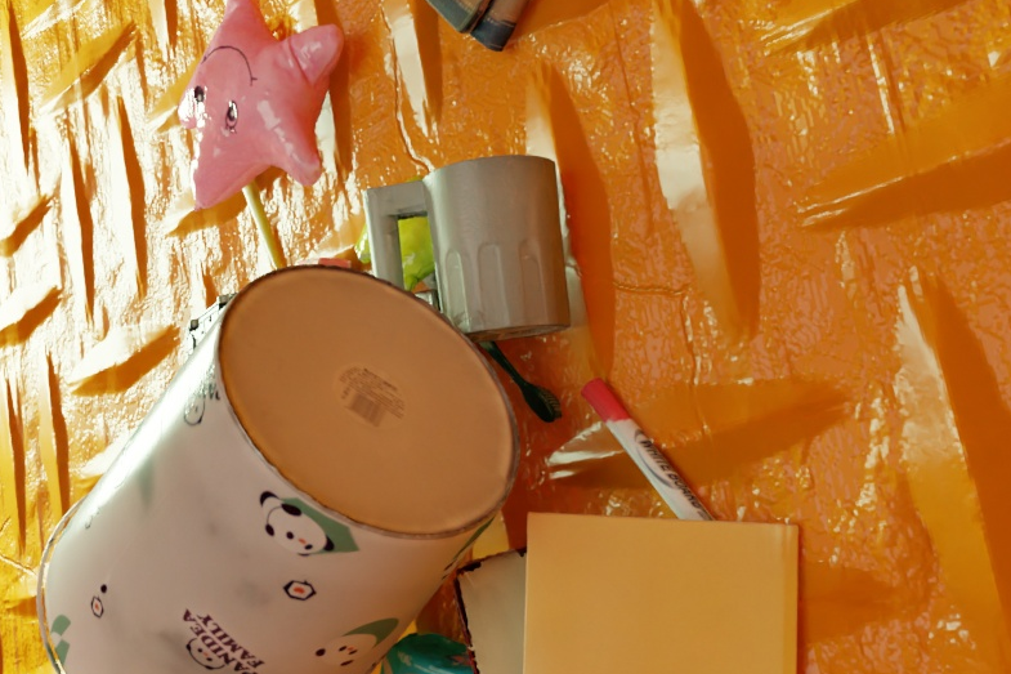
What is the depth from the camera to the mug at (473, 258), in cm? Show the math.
Opposite edges: (372, 247), (565, 248)
Actual span across the line of sight ≈ 12.0 cm
Span in the image = √((565 - 372)² + (248 - 247)²) = 193 px
Focal length ≈ 1180 px
Distance = focal length × actual span / span in the image = 1180 × 12.0 / 193 = 73.4 cm
